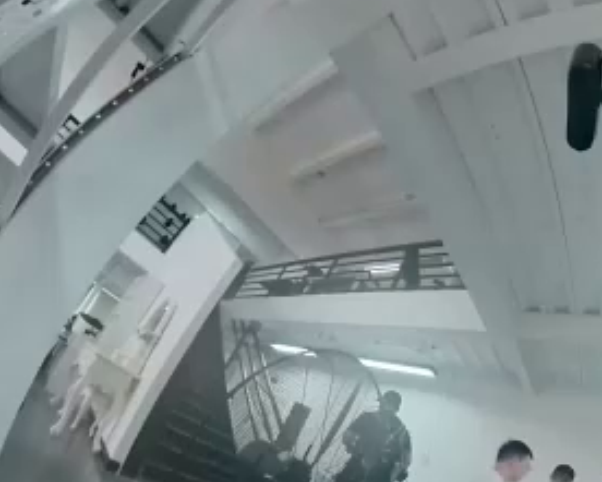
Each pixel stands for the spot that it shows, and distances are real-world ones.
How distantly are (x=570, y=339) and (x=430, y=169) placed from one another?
1.77 meters

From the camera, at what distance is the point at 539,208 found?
1704mm

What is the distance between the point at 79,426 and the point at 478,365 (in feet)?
13.67

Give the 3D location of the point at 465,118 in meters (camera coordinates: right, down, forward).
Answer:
(0.833, -0.701, 1.673)

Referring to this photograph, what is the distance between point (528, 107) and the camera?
4.657ft

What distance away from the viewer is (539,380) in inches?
105.97

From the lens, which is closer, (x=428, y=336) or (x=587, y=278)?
(x=587, y=278)

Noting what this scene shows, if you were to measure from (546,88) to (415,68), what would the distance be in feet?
2.01

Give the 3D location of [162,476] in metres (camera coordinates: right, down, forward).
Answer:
(-1.285, 1.854, 2.294)

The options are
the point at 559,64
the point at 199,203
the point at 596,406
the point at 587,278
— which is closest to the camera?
the point at 559,64

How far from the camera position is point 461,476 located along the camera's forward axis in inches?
95.69

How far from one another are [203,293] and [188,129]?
2324 mm

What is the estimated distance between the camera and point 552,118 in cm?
136.7

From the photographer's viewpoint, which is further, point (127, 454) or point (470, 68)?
point (127, 454)

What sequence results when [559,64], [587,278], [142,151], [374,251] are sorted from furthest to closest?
1. [374,251]
2. [587,278]
3. [559,64]
4. [142,151]

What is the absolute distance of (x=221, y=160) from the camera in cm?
616.3

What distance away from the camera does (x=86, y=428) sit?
255.3cm

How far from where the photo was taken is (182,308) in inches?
120.37

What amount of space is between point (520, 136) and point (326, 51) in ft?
3.50

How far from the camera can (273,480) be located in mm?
686

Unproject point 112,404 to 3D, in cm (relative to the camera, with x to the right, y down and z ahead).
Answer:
(-172.8, 129.3, 257.4)

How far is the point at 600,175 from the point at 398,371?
3.30 m
